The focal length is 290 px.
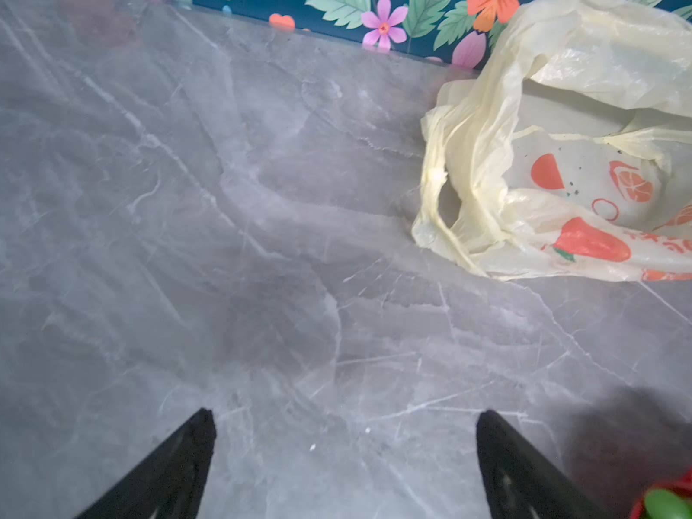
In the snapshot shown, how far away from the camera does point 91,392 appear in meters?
0.19

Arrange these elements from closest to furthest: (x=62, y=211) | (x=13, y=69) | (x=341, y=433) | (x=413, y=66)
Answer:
(x=341, y=433) < (x=62, y=211) < (x=13, y=69) < (x=413, y=66)

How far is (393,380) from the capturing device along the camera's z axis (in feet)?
0.74

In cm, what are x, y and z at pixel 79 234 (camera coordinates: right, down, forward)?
(-20.6, -1.8, 22.8)

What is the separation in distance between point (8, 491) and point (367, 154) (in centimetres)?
34.4

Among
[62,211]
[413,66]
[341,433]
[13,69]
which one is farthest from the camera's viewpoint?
[413,66]

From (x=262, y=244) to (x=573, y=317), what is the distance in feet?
0.98

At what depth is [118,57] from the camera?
0.30 meters

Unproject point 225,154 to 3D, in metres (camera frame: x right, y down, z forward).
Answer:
(-0.114, -0.093, 0.276)

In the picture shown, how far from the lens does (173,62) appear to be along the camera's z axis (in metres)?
0.31

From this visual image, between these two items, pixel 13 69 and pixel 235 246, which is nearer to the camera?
pixel 235 246

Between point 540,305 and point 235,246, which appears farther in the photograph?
point 540,305

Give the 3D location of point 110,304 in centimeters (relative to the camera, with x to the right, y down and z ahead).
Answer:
(-17.0, 3.0, 21.3)

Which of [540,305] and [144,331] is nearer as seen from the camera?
[144,331]

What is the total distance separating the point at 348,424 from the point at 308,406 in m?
0.03

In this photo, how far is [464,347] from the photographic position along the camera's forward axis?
0.804ft

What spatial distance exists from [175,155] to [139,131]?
1.63 inches

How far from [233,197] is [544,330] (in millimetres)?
305

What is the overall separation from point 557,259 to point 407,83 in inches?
10.08

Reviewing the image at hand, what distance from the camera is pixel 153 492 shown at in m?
0.06

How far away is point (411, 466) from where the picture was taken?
206mm

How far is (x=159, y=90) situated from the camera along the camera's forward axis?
0.29 m

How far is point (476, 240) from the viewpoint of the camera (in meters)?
0.25
